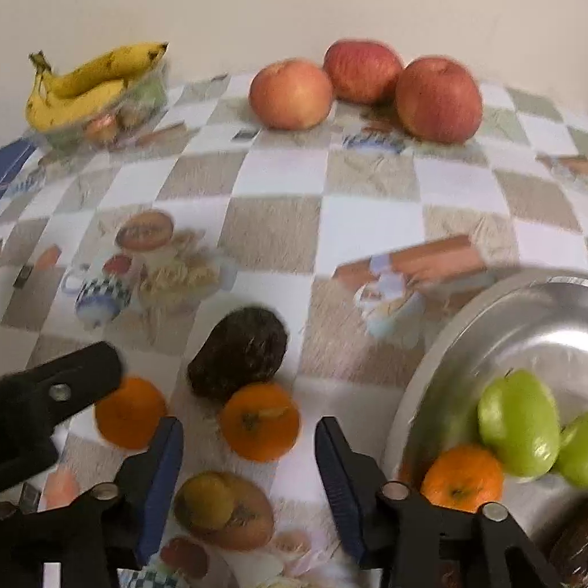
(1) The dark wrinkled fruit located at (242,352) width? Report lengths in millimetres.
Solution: 36 mm.
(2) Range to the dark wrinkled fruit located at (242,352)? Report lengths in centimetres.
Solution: 16.4 cm.
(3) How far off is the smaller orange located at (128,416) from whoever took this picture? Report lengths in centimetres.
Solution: 16.0 cm.
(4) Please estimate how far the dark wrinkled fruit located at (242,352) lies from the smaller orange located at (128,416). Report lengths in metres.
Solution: 0.064 m.
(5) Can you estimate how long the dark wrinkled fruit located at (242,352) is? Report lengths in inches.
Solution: 2.1 in.
